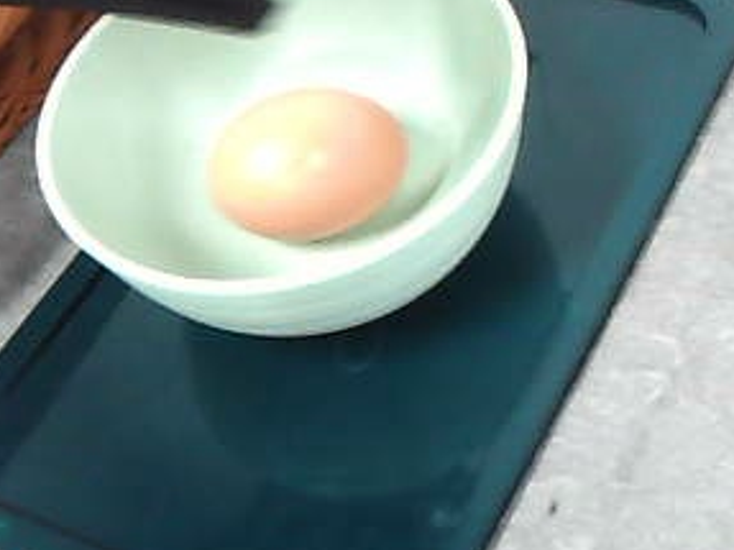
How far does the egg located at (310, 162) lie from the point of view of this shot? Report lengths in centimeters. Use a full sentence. In camera coordinates, the egg located at (310, 162) has a depth of 33.0 cm.
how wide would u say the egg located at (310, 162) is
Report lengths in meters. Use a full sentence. In reality, the egg located at (310, 162) is 0.061 m wide.
